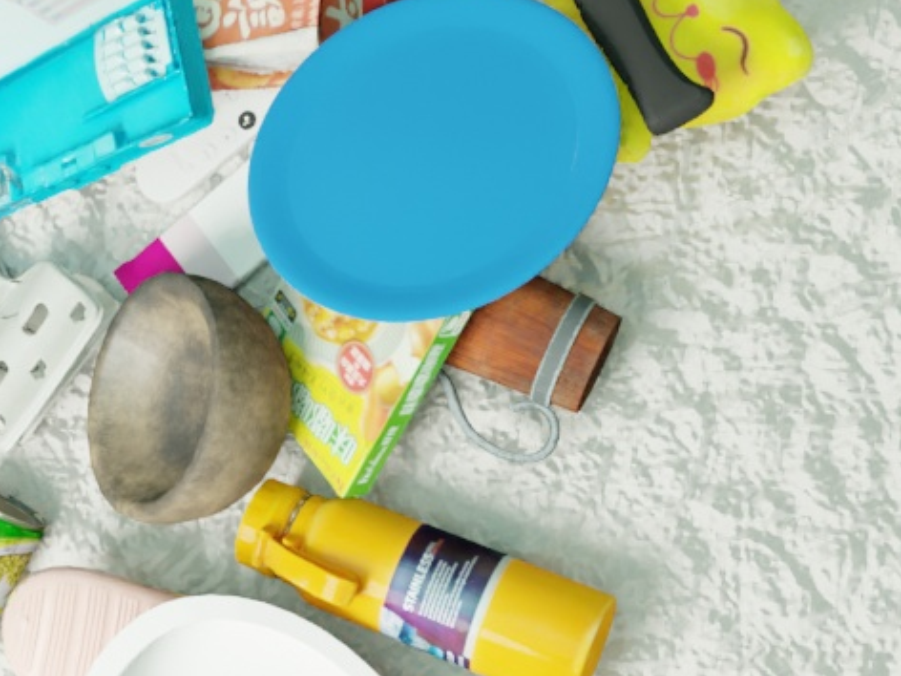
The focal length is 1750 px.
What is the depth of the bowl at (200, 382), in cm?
112.9
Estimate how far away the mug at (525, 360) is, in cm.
108.7
